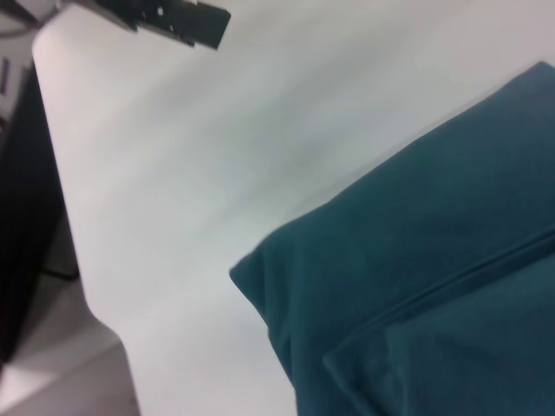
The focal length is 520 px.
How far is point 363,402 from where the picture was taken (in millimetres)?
280

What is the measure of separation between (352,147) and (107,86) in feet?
0.940

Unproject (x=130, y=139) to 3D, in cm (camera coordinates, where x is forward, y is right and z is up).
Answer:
(47.4, -13.7, 6.3)

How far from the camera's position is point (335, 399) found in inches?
11.24

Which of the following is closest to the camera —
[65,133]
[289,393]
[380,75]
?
[289,393]

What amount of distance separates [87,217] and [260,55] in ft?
0.667

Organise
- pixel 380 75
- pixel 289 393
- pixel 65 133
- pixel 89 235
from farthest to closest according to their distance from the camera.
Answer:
pixel 65 133, pixel 89 235, pixel 380 75, pixel 289 393

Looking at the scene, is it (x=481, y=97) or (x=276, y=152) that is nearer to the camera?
(x=481, y=97)

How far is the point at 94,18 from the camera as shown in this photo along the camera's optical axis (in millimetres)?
585

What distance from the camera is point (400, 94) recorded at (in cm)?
36.5

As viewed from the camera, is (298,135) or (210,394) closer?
(210,394)

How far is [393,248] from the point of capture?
30.4 cm

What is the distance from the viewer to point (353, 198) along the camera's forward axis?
0.329 meters

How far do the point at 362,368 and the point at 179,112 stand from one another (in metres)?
0.279

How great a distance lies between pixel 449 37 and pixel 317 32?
108mm

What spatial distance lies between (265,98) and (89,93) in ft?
0.706

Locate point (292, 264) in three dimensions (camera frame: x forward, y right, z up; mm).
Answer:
(319, 6, -33)

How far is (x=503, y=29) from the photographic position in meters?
0.349

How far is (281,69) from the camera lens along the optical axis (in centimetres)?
42.7

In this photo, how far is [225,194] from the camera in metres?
0.398

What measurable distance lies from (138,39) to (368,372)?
40.8 centimetres

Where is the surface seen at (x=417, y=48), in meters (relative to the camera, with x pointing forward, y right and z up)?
(0.374, 0.095, 0.114)

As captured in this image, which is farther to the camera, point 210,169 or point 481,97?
point 210,169
